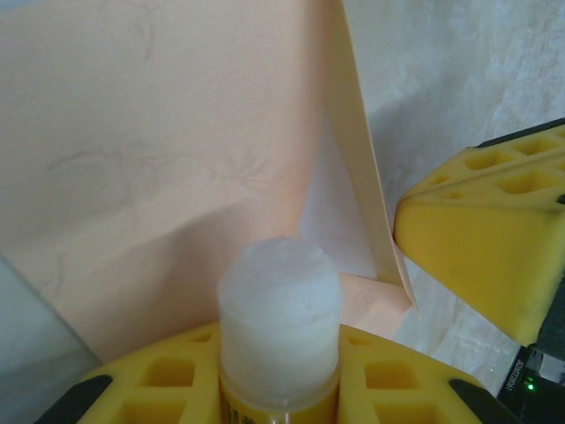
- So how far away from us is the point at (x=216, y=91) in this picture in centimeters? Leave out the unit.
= 8.7
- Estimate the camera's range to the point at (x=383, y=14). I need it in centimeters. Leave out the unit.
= 13.0
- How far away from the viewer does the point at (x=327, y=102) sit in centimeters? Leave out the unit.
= 11.4
